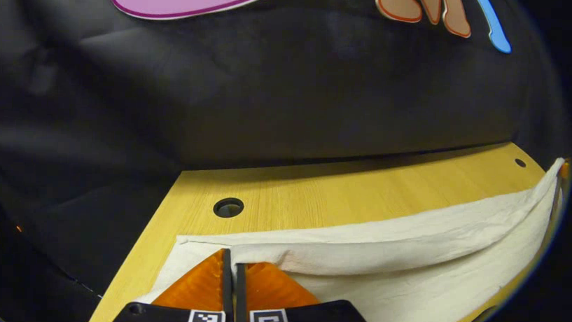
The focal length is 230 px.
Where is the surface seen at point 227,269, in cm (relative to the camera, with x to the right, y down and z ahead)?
(-2.7, 6.6, 10.2)

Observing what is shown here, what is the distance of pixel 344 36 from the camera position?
0.185 m

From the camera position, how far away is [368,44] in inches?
7.66

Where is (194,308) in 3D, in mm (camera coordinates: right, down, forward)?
(-32, 69, 66)

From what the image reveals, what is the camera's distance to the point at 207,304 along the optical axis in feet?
0.234

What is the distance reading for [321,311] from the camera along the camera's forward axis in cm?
6.6

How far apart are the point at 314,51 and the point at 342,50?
3.0 cm

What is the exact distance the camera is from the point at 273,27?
0.170m

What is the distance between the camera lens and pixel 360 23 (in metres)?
0.177

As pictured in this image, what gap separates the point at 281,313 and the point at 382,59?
0.260 meters

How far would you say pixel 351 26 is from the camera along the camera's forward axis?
179 millimetres

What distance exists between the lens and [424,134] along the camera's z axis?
0.302 meters
